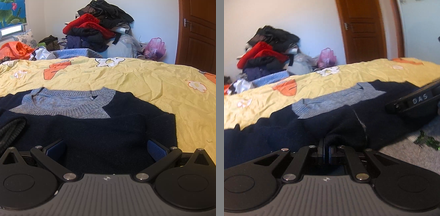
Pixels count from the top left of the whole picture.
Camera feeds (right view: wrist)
1. Out of the surface at (277, 35) and the surface at (423, 113), which one is the farther away?
The surface at (277, 35).
2. is the surface at (267, 59) further away than 23 inches from cam
Yes.
3. Checking: how far is the navy sweater @ (311, 122) from my camera right now? No need to be exact. Spell it out.
Seven inches.
